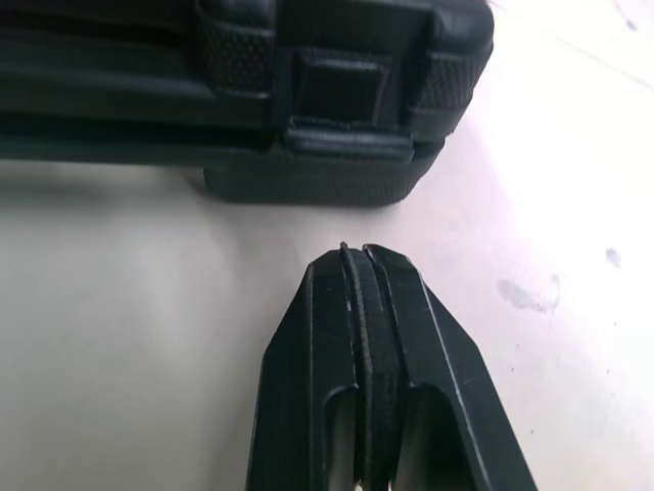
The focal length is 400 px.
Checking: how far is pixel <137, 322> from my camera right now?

about 91 millimeters

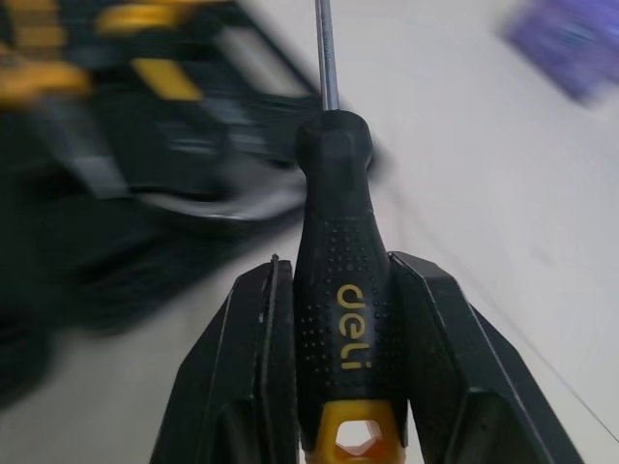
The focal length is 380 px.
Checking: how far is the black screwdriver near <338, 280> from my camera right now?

about 78 millimeters

